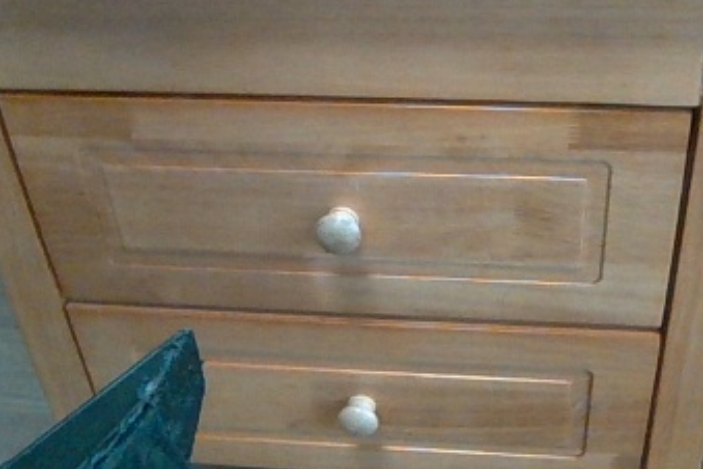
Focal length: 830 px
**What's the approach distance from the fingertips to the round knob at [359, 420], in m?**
0.294 meters

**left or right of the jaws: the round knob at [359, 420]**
left

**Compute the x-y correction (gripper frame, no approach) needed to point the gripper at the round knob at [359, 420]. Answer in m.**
left 0.072 meters and down 0.330 meters

